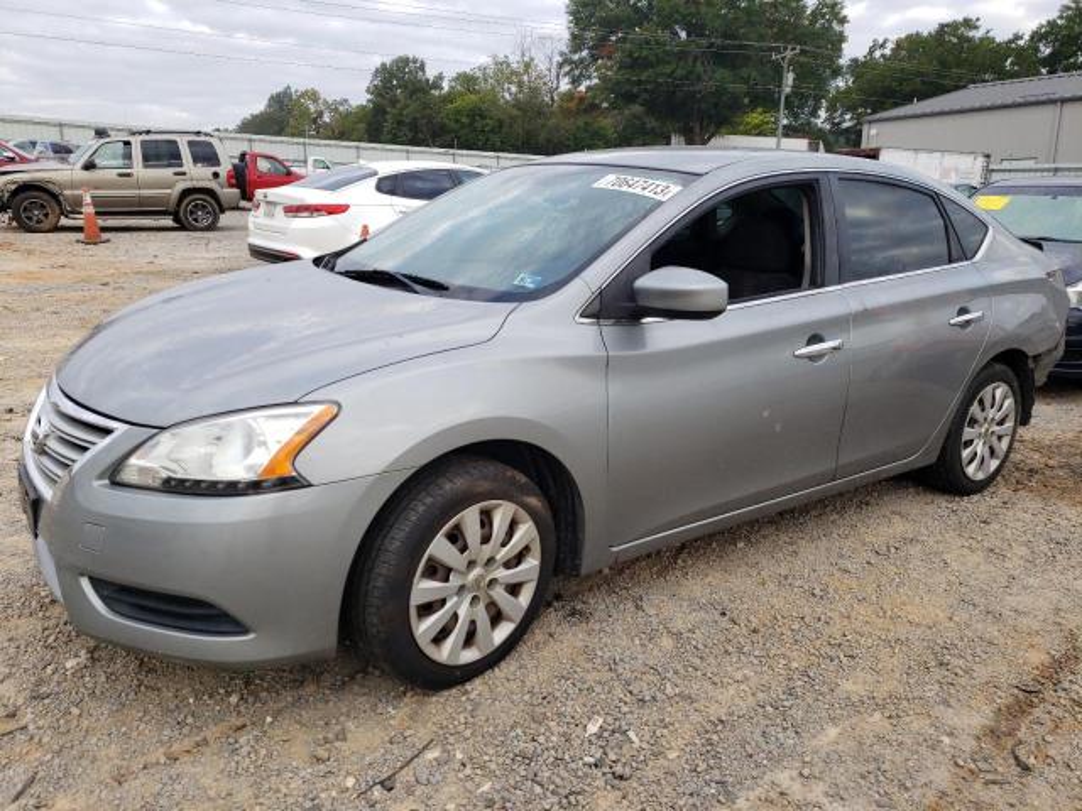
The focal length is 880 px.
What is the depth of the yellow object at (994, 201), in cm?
780.1
